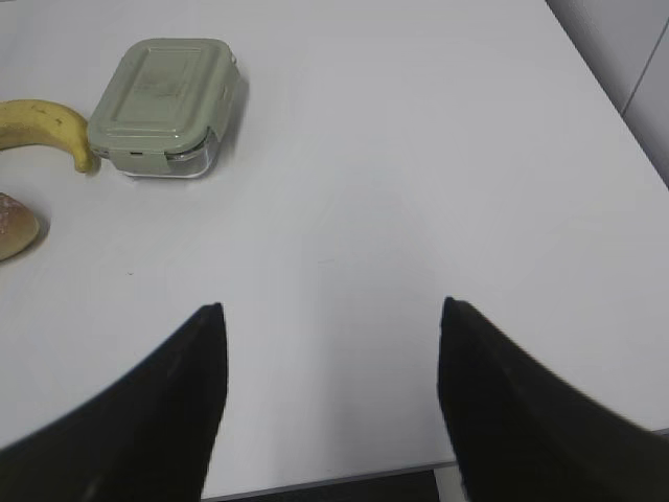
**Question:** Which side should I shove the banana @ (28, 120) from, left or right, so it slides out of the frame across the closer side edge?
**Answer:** Right

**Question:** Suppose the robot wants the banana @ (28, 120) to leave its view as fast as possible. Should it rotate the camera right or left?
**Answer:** Right

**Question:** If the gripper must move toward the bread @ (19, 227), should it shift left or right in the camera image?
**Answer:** Left

